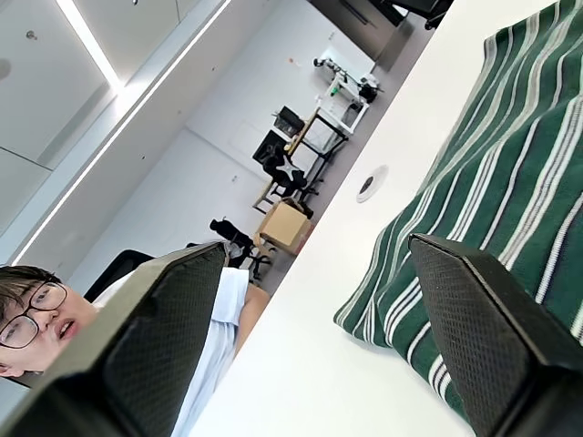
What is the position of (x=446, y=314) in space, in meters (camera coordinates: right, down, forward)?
(0.041, 0.023, 0.079)

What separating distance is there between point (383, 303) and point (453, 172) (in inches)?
5.27

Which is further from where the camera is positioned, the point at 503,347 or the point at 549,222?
the point at 549,222

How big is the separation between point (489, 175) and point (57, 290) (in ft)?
2.784

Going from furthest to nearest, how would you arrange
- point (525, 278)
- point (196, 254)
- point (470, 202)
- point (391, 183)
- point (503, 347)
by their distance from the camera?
point (391, 183), point (470, 202), point (525, 278), point (196, 254), point (503, 347)

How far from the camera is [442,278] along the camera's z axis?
8.0 centimetres

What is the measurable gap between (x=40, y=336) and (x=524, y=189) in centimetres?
85.7

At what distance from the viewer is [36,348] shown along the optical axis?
0.586 metres

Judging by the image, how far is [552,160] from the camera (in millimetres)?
162

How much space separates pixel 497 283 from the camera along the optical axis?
0.205 feet

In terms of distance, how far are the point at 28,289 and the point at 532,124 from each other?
89.6 cm

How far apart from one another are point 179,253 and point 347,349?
0.208 m

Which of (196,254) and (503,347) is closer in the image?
(503,347)

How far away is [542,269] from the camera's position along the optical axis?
13.2 centimetres

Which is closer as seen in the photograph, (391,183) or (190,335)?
(190,335)

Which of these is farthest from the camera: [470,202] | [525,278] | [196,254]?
[470,202]

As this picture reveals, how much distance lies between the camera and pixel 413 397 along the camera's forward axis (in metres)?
0.166

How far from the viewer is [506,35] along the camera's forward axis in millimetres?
308

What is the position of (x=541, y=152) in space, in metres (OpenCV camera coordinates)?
(0.148, -0.051, 0.171)

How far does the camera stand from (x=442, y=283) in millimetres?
80

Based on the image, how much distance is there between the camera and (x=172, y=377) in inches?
2.56

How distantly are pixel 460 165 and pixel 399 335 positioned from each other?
6.36 inches

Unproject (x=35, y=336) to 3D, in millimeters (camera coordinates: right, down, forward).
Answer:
(-577, 220, 586)
